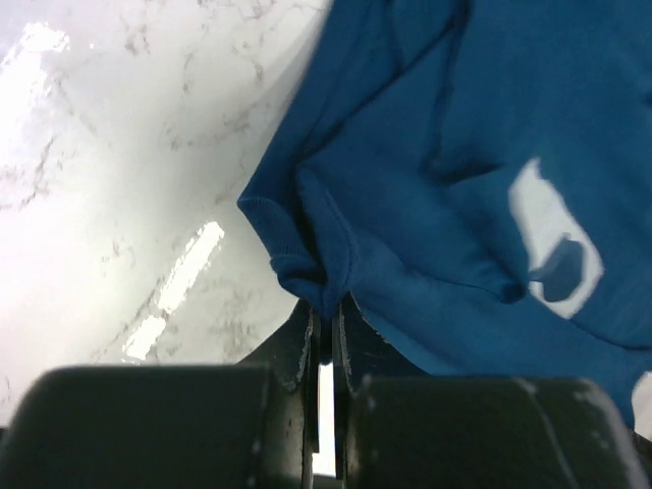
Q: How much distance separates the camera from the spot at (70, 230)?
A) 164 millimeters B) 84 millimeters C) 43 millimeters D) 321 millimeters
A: A)
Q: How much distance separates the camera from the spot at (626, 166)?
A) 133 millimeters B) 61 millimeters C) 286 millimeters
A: C)
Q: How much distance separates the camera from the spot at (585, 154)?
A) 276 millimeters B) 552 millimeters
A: A)
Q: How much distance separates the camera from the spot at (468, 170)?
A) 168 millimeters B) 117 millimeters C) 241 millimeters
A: C)
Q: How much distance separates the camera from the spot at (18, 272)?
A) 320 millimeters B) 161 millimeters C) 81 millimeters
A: B)
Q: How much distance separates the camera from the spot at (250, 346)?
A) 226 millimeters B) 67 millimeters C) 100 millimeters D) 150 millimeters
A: A)
